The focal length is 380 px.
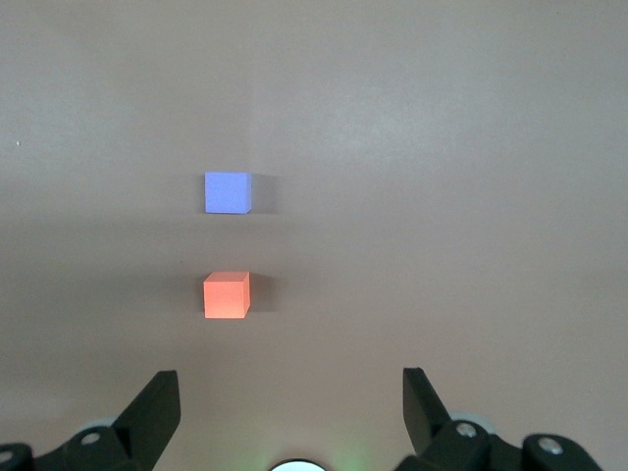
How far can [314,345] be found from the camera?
2.220 feet

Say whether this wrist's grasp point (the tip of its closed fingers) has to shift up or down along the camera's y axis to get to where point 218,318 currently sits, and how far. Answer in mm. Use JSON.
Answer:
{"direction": "down", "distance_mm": 83}

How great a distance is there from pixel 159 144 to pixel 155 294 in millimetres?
254

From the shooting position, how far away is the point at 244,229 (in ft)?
2.08

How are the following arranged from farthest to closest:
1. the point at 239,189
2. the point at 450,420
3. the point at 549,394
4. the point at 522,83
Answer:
the point at 549,394 → the point at 522,83 → the point at 239,189 → the point at 450,420

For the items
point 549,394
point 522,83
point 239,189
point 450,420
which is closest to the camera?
point 450,420

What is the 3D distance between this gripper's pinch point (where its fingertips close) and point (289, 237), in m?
0.48

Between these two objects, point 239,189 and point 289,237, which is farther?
point 289,237

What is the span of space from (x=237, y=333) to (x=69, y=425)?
0.37 m

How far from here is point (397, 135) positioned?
0.61 metres

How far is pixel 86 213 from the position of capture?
2.050 ft

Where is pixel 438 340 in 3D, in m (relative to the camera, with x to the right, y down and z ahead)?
(0.217, 0.186, 0.677)

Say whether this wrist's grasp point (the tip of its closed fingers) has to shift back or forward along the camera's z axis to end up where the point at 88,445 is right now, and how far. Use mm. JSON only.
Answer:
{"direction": "back", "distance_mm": 65}

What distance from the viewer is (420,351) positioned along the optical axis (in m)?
0.68

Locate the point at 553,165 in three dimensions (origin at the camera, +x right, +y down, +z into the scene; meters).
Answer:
(0.390, -0.118, 0.619)

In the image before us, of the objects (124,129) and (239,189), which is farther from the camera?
(124,129)

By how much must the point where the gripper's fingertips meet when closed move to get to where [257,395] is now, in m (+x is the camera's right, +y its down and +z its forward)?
(-0.097, 0.232, 0.530)

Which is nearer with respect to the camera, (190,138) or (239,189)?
(239,189)

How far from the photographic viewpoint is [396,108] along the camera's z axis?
59.9 cm

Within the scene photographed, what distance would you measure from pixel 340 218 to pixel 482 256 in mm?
252

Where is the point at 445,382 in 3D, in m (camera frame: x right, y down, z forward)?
(0.238, 0.266, 0.693)

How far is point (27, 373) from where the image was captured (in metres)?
0.68

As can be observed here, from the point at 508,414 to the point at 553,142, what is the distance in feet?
1.63

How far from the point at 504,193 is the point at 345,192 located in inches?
10.41

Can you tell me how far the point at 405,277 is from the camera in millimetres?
654

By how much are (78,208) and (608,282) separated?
91.4cm

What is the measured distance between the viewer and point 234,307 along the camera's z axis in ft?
1.96
